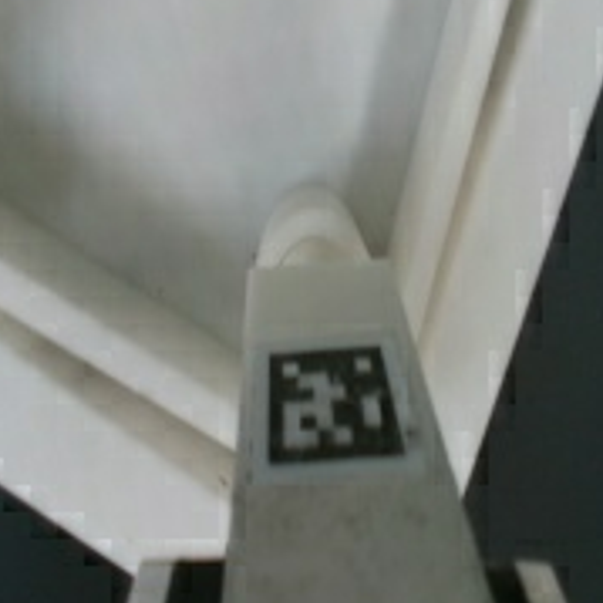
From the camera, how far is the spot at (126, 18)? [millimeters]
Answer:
142 millimeters
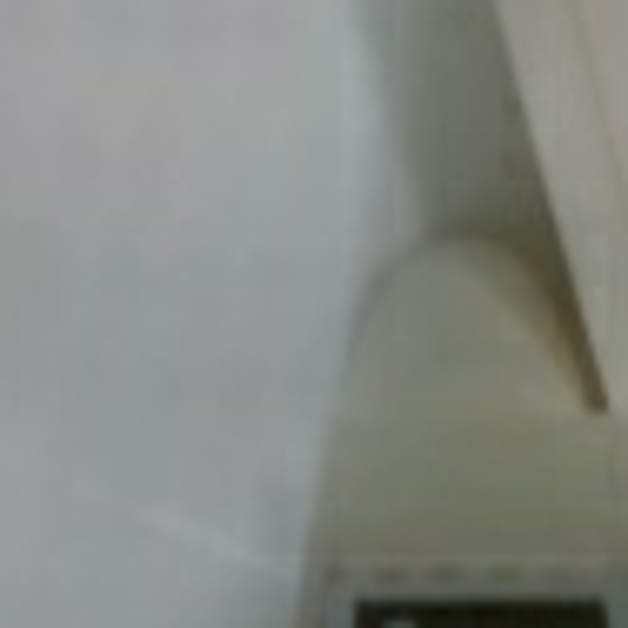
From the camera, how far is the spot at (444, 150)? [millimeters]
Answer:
128 millimeters
